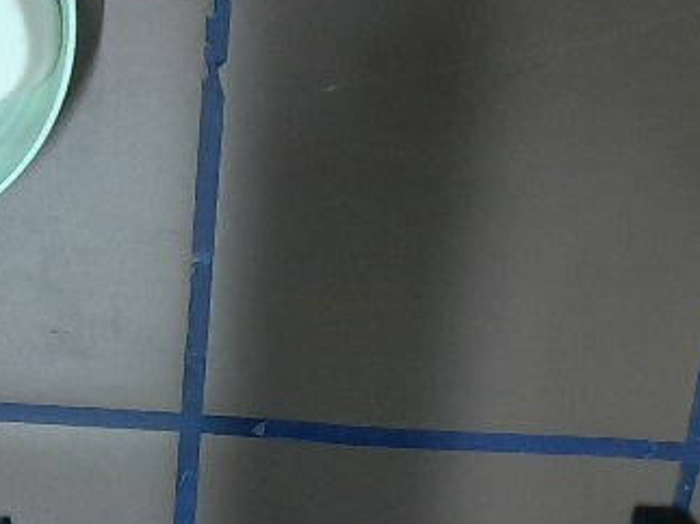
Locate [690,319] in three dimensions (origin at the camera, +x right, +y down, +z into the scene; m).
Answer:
(0.156, 0.026, 0.490)

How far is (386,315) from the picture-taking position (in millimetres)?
475

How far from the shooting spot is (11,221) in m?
0.442

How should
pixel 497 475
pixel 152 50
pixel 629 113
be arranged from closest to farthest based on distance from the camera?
pixel 152 50
pixel 629 113
pixel 497 475

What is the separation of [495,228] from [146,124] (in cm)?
16.4

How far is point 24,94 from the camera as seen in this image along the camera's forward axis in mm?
409

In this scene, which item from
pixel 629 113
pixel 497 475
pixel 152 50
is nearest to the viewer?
pixel 152 50

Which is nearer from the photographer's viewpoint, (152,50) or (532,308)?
(152,50)

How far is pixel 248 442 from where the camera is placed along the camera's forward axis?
0.490 meters

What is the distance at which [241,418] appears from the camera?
48.5 cm

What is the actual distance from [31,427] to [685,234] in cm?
31.7

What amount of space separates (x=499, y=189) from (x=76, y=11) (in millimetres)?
202

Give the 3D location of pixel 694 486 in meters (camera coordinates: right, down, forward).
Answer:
(0.166, 0.108, 0.520)

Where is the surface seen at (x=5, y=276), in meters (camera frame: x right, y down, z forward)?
(-0.158, 0.007, 0.450)

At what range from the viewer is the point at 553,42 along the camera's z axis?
44.0cm

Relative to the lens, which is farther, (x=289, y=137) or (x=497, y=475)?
(x=497, y=475)

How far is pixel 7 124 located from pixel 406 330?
0.204 m

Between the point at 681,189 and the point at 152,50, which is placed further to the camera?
the point at 681,189

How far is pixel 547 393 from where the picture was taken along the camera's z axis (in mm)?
496

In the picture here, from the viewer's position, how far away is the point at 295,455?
494 mm

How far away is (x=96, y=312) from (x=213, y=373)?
0.062m

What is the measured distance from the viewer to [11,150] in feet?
1.343

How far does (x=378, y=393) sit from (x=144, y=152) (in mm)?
159
